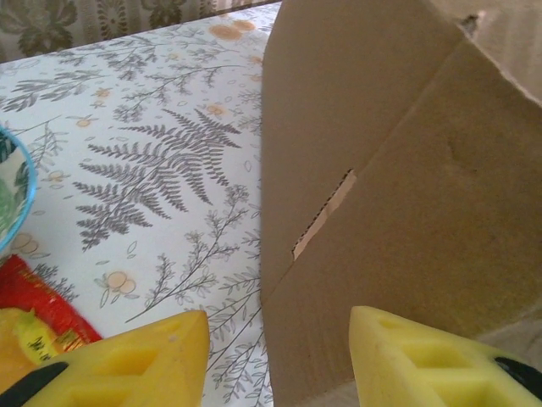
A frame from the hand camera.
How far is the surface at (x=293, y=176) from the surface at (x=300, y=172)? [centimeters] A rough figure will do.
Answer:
Looks like 1cm.
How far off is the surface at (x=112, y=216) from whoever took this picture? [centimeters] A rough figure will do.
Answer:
21cm from the camera.
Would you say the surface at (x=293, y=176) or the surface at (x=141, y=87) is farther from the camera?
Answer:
The surface at (x=141, y=87).
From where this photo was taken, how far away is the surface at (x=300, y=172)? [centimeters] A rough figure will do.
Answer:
The camera is 17cm from the surface at (x=300, y=172).
